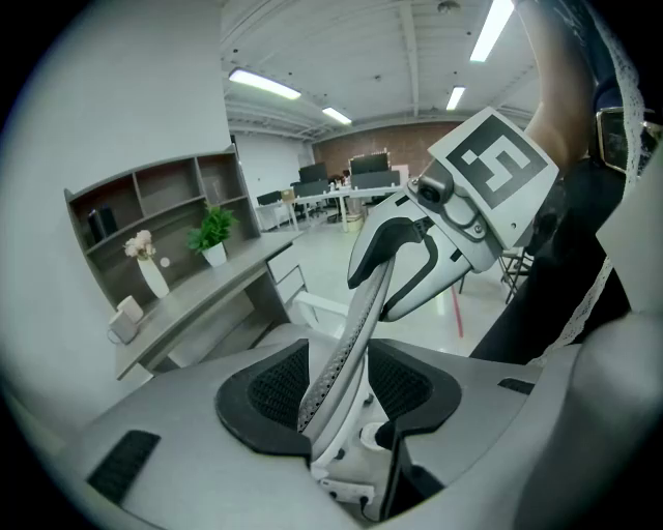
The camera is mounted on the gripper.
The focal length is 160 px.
* **additional distance pixel (452,298) beyond pixel (388,229) (cm):** 95
* **range pixel (264,305) to pixel (198,228) (cm):** 60
* **foreground pick, pixel (257,255) vs pixel (322,144):** pixel (257,255)
